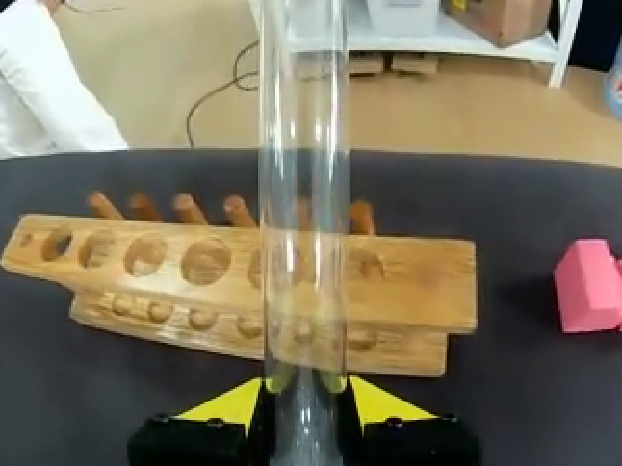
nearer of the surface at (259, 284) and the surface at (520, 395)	The surface at (259, 284).
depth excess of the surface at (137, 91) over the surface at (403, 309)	163 cm.
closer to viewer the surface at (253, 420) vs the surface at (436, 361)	The surface at (253, 420).
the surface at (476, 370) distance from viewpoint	20 cm.
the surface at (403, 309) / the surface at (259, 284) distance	5 cm.
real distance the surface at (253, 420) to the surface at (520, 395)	17 cm.
